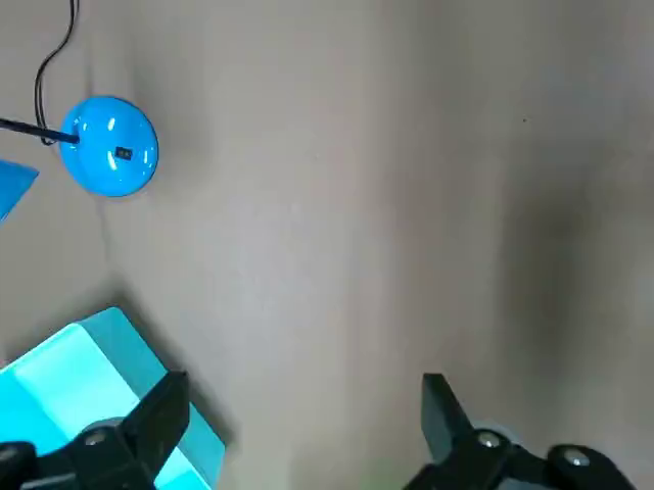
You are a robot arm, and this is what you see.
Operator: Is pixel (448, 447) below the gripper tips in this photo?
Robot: Yes.
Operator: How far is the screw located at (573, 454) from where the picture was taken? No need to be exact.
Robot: Close to 9 cm.
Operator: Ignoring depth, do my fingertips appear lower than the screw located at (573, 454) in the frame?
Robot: No.
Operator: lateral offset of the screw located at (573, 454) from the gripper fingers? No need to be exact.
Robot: Something like 7 cm right.
